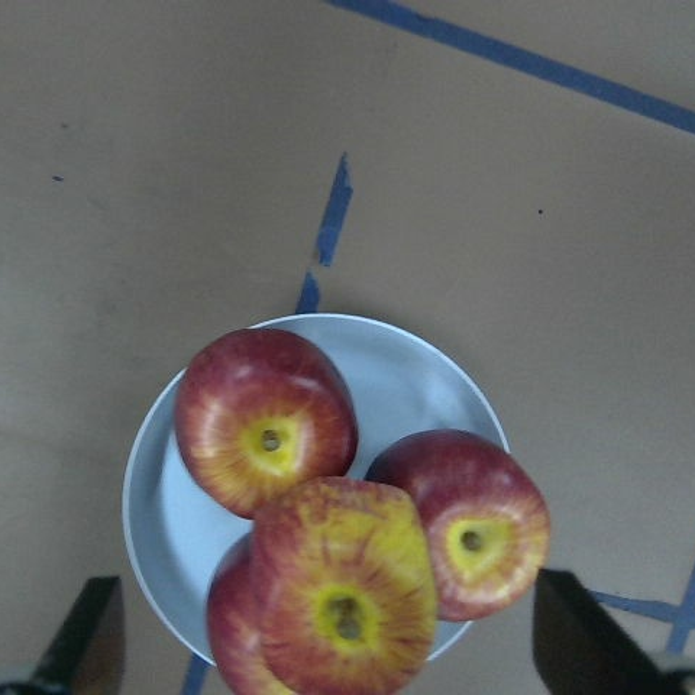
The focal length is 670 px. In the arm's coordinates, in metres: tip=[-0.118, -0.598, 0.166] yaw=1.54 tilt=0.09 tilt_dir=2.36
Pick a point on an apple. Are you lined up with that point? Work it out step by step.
Apple: at (482, 510)
Spot straight below the gripper: (304, 523)
Error right in the image ≈ 0.074 m
Error up in the image ≈ -0.011 m
Image right, in the arm's axes = (cos(yaw), sin(yaw)) = (cos(1.54), sin(1.54)) = (0.031, 1.000)
Image up, in the arm's axes = (-sin(yaw), cos(yaw)) = (-1.000, 0.031)
Move = error right × image right + error up × image up = 0.074 × (0.031, 1.000) + (-0.011) × (-1.000, 0.031) = (0.013, 0.074) m
Target = tip + move = (-0.118, -0.598) + (0.013, 0.074) = (-0.105, -0.524) m
Distance to move = √(0.013² + 0.074²) = 0.075 m
Lined up (within 0.02 m)? 0.075 ≥ 0.02, so no
